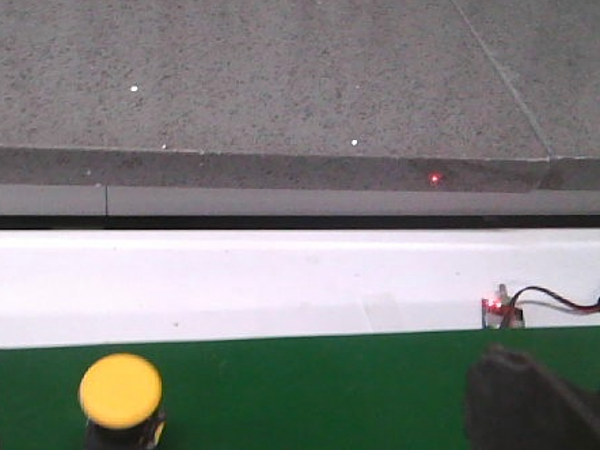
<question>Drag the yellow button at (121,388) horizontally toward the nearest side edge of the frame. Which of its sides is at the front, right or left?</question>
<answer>left</answer>
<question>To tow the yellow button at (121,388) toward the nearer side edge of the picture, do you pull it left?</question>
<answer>yes</answer>
